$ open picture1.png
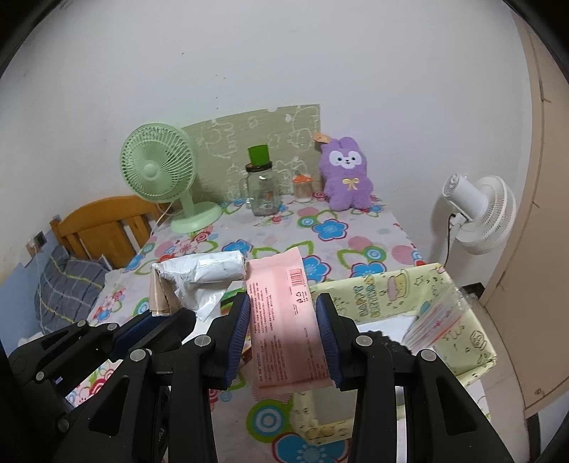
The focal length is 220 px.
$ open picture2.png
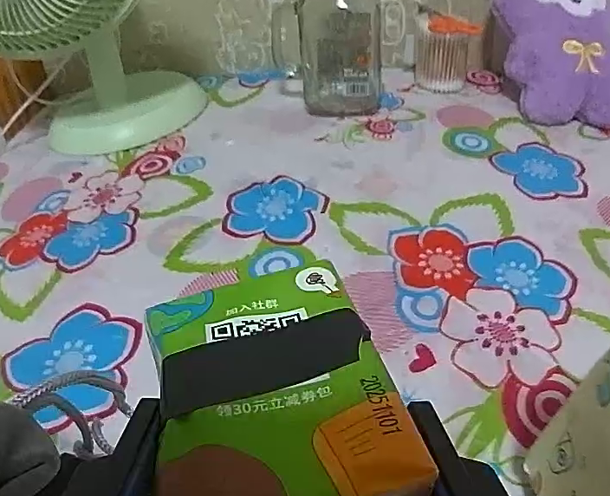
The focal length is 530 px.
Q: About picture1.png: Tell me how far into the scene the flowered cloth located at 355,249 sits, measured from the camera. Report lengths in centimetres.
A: 42.7 cm
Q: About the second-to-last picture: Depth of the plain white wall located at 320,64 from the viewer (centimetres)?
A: 46.1 cm
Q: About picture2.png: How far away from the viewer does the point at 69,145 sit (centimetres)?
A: 48.0 cm
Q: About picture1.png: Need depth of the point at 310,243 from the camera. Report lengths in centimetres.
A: 46.5 cm
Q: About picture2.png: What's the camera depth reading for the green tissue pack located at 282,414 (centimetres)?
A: 9.6 cm
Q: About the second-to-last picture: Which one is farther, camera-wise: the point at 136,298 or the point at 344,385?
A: the point at 136,298
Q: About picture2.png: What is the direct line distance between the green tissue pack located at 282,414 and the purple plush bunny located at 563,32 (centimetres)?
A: 48.8 cm
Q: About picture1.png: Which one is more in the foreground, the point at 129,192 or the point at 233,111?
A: the point at 233,111
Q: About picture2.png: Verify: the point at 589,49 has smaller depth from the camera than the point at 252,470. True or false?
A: false
